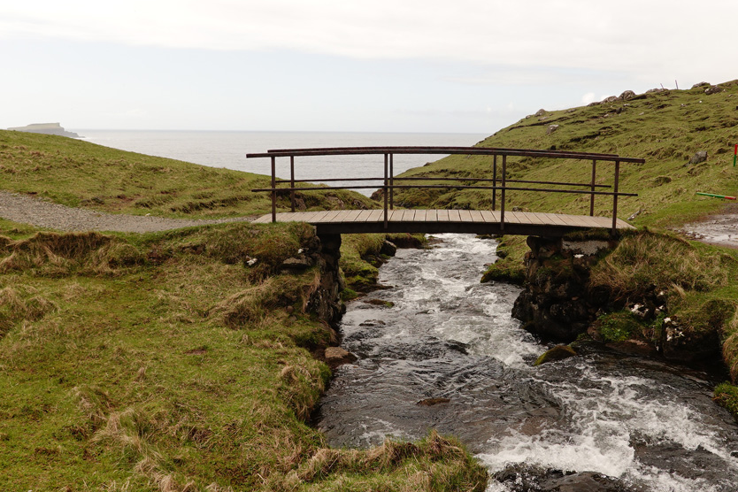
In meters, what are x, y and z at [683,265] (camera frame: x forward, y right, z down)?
(13.36, 8.92, 0.54)

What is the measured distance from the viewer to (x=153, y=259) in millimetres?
15182

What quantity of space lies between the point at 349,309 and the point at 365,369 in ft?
18.8

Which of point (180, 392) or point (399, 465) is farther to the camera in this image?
point (180, 392)

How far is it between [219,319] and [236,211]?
1070 centimetres

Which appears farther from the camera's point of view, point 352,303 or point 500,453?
point 352,303

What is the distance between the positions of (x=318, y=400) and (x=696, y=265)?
10.9 m

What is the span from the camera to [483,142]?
73575mm

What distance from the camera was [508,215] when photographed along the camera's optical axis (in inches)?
652

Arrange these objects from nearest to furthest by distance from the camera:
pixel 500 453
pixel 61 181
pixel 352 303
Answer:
pixel 500 453 < pixel 352 303 < pixel 61 181

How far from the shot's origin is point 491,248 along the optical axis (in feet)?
101

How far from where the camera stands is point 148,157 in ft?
110

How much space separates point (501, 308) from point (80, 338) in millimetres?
13025

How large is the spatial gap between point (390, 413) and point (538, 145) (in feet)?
161

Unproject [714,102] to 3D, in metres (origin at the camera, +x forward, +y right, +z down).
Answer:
(49.74, 36.93, -15.35)

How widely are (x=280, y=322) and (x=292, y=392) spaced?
331 centimetres

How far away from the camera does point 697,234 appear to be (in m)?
17.3

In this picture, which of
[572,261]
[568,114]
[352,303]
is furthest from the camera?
[568,114]

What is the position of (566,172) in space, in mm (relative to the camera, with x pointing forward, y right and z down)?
(41508, 17064, -6265)

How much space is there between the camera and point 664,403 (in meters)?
10.4

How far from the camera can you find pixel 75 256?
47.9 ft

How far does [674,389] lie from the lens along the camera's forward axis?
10892 mm

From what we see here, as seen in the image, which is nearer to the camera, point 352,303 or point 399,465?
point 399,465
